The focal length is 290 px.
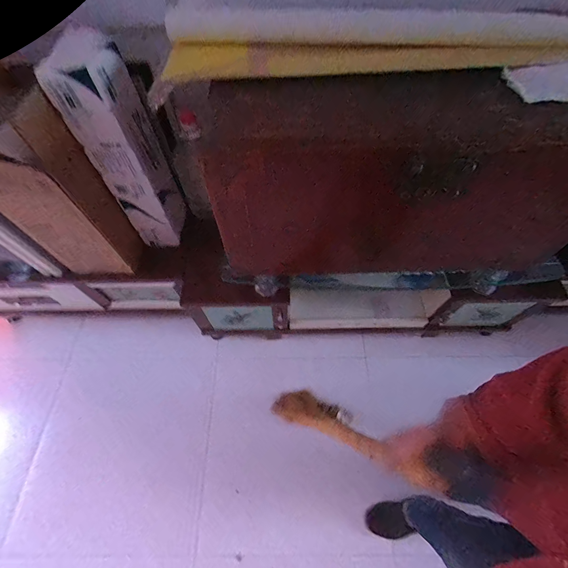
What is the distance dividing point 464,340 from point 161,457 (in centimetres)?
120.5

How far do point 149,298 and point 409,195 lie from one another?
94.6cm

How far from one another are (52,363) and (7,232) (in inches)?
25.43

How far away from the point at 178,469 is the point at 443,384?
104.1 centimetres

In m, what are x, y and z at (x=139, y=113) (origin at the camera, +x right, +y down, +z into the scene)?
(-0.357, -0.420, 0.720)

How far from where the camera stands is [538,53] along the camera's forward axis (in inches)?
23.34

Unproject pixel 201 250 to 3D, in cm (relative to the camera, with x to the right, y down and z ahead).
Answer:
(-31.5, -12.8, 111.4)

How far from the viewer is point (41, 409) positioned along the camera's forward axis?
3.567 feet

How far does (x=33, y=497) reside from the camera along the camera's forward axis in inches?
37.55

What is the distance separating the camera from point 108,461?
1.029m

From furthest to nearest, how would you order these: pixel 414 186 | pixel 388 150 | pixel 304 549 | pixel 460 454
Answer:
pixel 304 549 > pixel 414 186 > pixel 388 150 > pixel 460 454

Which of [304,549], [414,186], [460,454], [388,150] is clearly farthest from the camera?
[304,549]

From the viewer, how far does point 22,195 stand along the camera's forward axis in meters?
0.659

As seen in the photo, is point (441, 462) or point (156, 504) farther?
point (156, 504)

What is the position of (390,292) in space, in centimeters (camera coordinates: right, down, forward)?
(37.1, 3.1, 101.9)

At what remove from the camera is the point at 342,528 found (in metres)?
0.918

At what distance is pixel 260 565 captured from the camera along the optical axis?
861 millimetres

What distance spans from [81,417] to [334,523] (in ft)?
3.134

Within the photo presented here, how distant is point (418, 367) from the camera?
46.48 inches

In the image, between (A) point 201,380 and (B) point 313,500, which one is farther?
(A) point 201,380

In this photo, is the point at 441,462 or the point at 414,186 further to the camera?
the point at 414,186

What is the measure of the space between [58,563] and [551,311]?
1.979 metres

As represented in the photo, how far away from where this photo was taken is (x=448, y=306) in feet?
3.347
